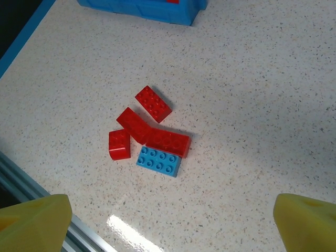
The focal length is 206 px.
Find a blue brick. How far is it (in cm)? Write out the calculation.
Location: (159, 161)
Endpoints: (139, 154), (179, 167)
Apparent size = sqrt((179 - 139)^2 + (167 - 154)^2) = 42 px
True size: about 6.6 cm
Distance = focal length * true size / apparent size = 206 * 6.6 / 42 = 32.4 cm
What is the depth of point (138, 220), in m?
0.31
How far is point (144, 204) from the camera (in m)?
0.32
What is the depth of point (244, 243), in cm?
26.1
